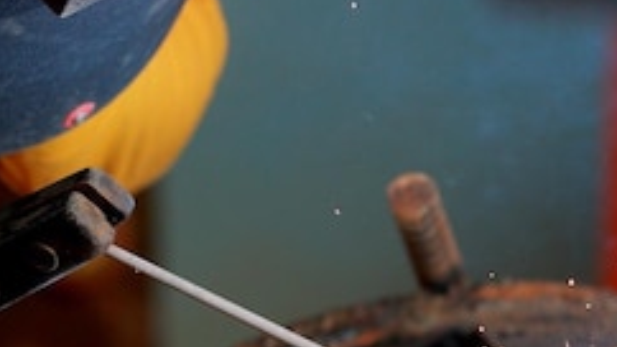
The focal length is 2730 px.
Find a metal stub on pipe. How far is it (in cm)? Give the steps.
Pixel: (427, 233)
Edge pixels: (404, 174), (447, 292)
Size in pixels = √((447 - 404)² + (292 - 174)²) = 126 px
Physical size ≈ 7.7 cm
Depth = focal length × physical size / size in pixels = 2730 × 7.7 / 126 = 166.8 cm
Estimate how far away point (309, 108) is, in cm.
244.3
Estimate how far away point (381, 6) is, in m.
2.377
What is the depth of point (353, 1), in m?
2.384
